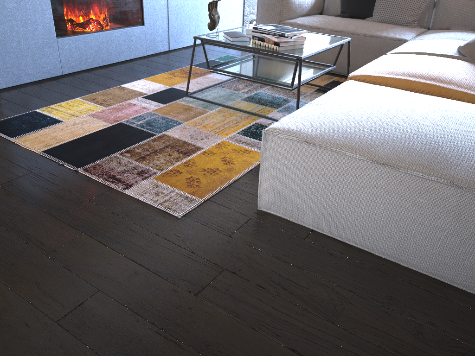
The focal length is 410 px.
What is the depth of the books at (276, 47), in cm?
248.1
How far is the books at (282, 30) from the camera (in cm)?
244.4
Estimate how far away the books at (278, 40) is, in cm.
246.9
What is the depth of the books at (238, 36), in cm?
260.4
